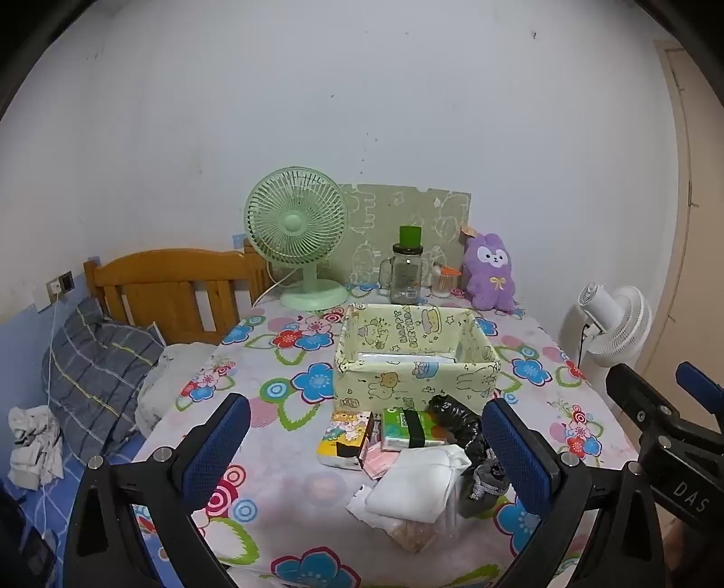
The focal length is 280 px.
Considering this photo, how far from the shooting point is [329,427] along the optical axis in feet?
0.999

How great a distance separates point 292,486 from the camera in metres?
0.252

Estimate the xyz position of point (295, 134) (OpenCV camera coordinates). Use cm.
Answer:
(-18.7, -48.8, 61.8)

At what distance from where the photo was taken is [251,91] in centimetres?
54.8

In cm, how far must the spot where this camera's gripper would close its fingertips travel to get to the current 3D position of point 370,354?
33.0

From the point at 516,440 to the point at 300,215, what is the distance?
0.515 metres

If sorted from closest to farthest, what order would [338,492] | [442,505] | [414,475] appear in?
[442,505], [414,475], [338,492]

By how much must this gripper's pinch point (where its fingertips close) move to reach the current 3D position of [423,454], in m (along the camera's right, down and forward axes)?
(0.057, 0.099, 0.112)

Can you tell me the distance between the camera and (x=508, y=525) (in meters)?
0.196

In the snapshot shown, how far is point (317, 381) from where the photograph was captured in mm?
416

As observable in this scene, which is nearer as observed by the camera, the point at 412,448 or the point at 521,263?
the point at 412,448

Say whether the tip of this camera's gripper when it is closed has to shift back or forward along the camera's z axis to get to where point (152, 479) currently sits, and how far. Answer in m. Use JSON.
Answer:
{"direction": "back", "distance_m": 0.080}

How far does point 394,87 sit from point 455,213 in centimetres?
39.7

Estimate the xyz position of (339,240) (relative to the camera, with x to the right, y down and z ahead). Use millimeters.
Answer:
(-54, -156, 564)

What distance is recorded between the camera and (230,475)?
252 millimetres

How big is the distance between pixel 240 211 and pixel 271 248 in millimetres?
291

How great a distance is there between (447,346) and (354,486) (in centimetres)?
27.5

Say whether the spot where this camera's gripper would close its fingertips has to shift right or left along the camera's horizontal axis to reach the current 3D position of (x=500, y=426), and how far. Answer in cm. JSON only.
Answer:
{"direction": "right", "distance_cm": 5.0}

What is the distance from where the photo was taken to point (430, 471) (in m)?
0.220

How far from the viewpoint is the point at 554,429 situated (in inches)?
12.06

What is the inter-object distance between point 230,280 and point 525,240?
0.912 meters

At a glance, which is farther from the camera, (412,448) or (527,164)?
(527,164)

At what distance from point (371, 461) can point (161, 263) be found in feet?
2.972

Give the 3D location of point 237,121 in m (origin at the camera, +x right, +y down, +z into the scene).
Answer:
(-0.362, -0.554, 0.589)

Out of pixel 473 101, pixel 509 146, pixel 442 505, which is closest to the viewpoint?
pixel 442 505

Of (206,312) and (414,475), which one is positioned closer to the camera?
(414,475)

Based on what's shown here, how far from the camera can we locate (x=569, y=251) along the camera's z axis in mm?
722
